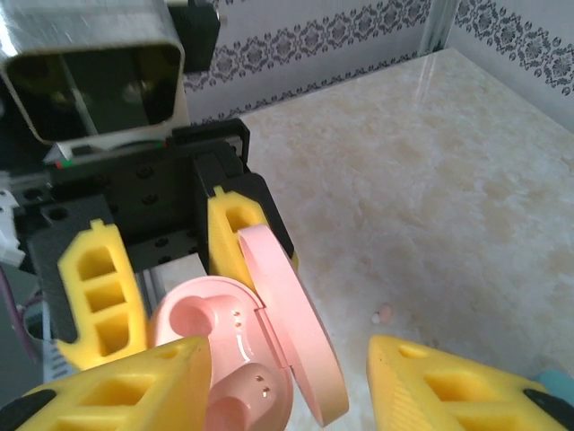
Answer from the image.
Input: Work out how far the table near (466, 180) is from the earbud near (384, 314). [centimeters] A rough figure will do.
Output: 27 cm
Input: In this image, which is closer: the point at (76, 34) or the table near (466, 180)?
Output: the point at (76, 34)
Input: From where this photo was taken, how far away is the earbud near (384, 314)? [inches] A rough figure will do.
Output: 17 in
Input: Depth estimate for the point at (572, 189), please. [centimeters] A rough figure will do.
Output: 53 cm
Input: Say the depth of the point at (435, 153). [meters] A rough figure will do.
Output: 0.59 m
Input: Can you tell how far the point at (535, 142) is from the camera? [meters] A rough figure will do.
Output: 0.59 m
